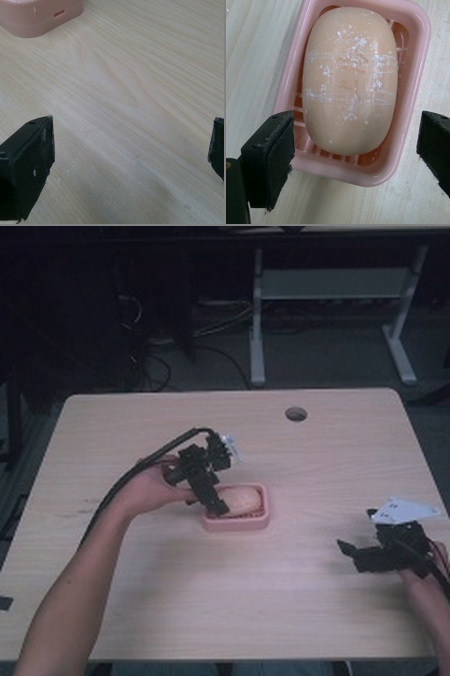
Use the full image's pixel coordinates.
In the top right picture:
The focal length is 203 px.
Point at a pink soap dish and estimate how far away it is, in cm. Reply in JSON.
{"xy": [417, 56], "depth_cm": 12.8}
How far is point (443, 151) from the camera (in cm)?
8.0
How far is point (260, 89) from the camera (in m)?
0.16
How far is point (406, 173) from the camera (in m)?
0.16
